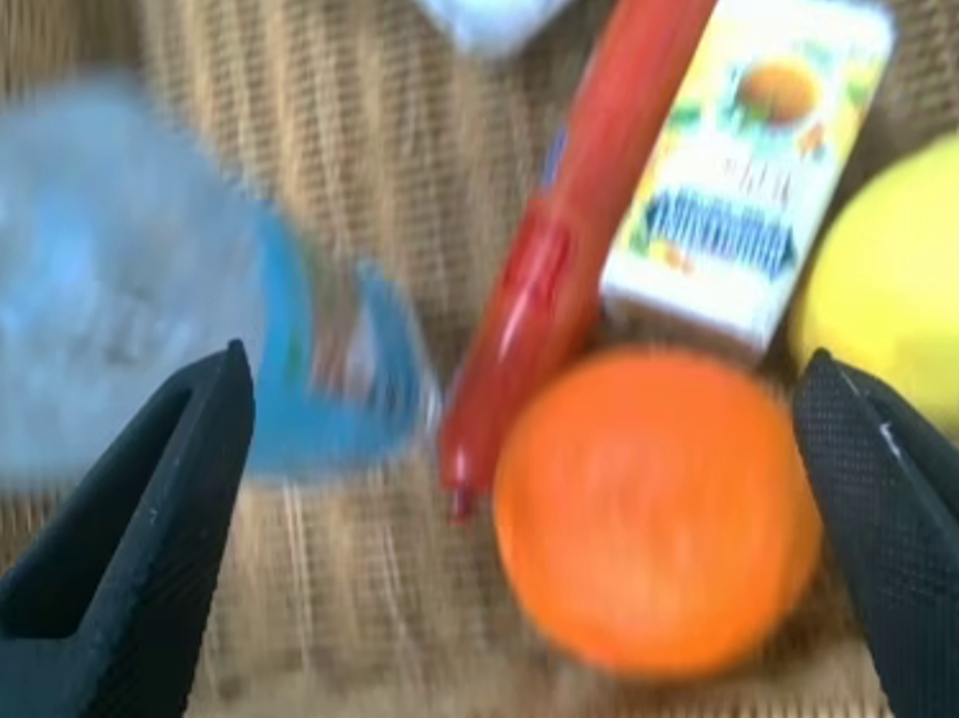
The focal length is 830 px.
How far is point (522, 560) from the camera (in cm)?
17.3
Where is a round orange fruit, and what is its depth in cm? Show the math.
Pixel: (655, 514)
Opposite edges: (604, 355), (702, 675)
Span in pixels = √((702 − 604)² + (675 − 355)²) = 335 px
True span ≈ 6.8 cm
Depth = focal length × true span ÷ span in pixels = 830 × 6.8 ÷ 335 = 16.8 cm
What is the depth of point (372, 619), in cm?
24.5
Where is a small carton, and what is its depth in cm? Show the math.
Pixel: (707, 259)
Opposite edges: (662, 125), (830, 194)
Span in pixels = √((830 − 662)² + (194 − 125)²) = 182 px
True span ≈ 4.1 cm
Depth = focal length × true span ÷ span in pixels = 830 × 4.1 ÷ 182 = 18.7 cm
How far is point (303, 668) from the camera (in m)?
0.248
